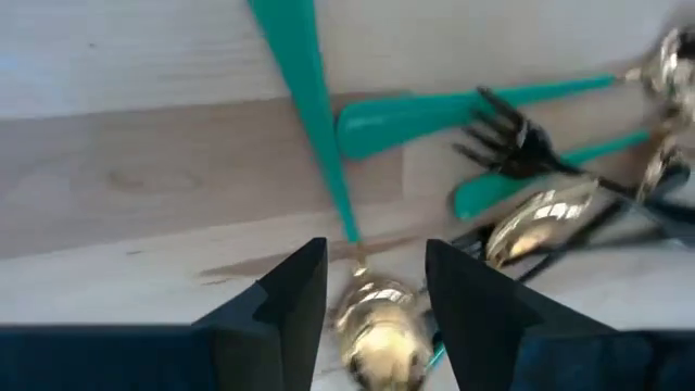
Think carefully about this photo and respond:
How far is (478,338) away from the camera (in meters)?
0.073

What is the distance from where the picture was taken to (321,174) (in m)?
0.127

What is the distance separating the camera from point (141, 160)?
4.24 inches

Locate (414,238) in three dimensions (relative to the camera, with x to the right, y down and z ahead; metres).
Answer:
(0.030, 0.020, 0.153)

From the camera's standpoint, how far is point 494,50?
12.4 cm

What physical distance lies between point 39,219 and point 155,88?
5.5cm

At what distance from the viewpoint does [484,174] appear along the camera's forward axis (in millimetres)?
147

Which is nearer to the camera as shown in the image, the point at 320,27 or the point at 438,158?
the point at 320,27

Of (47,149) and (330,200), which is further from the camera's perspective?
(330,200)

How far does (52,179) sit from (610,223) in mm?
243

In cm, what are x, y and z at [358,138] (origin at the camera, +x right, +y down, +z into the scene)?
(0.5, -1.9, 12.3)

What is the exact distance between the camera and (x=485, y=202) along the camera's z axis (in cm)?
15.3

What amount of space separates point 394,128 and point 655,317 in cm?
26.5

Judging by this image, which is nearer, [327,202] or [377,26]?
[377,26]

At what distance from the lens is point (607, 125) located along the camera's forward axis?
0.155 metres

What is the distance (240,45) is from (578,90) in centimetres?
12.7

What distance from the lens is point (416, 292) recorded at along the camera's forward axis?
6.68 inches

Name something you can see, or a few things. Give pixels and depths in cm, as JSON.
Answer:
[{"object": "dark fork", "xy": [512, 136], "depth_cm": 13.9}]
